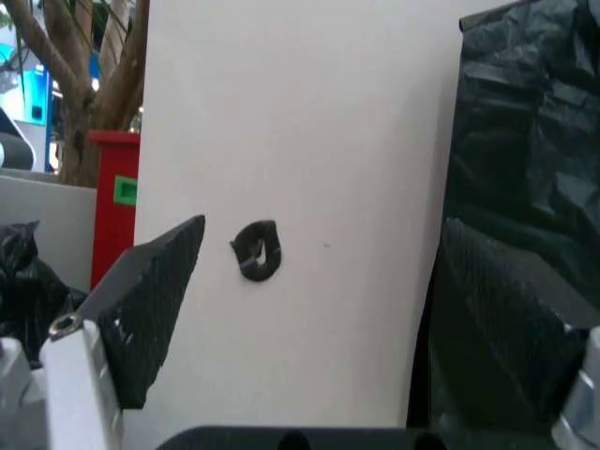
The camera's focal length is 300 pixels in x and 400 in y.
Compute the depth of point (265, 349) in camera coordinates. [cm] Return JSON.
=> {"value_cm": 53.1}
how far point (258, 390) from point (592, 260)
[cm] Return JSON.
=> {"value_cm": 48.6}
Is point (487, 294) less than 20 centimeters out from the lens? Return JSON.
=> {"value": true}
